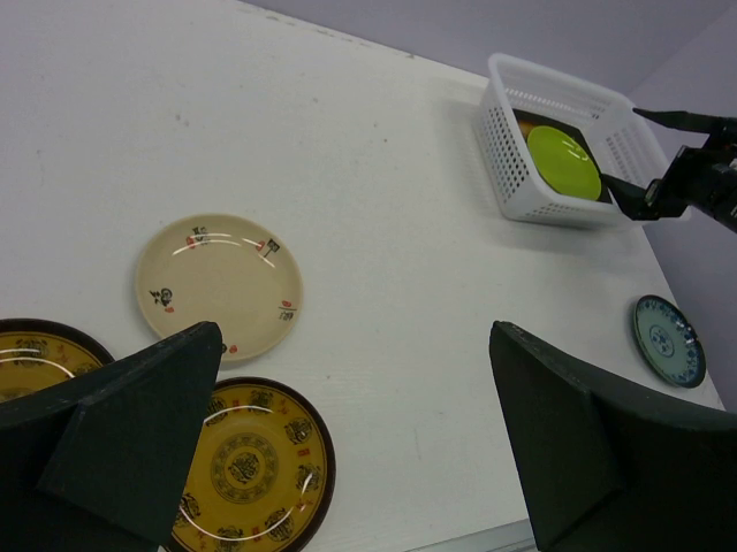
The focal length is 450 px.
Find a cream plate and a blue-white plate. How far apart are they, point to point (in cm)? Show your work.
Cream plate: pixel (219, 269), depth ≈ 43.1 cm
Blue-white plate: pixel (666, 338), depth ≈ 69.9 cm
Gap in the image plane ≈ 61.8 cm
Depth gap = 69.9 - 43.1 = 26.8 cm
Distance = √(gap in the image plane² + depth gap²) = √(61.8² + 26.8²) = 67.4 cm
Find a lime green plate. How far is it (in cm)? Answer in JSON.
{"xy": [564, 163], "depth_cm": 71.6}
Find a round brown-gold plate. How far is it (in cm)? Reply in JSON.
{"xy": [259, 485], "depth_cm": 36.6}
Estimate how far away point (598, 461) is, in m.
0.080
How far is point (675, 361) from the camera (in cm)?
68.1
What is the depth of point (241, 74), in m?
0.556
